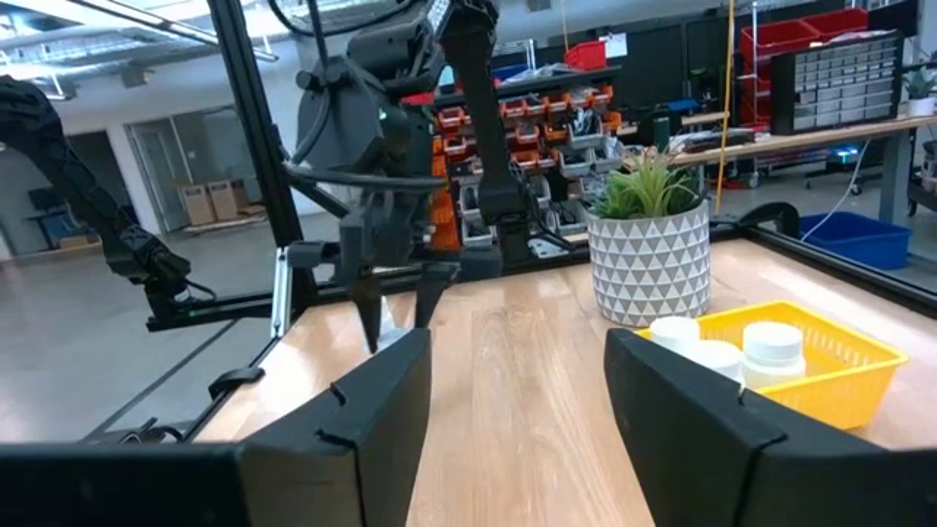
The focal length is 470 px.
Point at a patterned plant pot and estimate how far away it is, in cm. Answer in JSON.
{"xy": [649, 251], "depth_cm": 49.7}
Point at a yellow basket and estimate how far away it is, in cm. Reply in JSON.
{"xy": [838, 394], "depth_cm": 31.0}
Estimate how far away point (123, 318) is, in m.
3.728
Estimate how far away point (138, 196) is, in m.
4.863
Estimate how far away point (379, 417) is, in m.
0.066
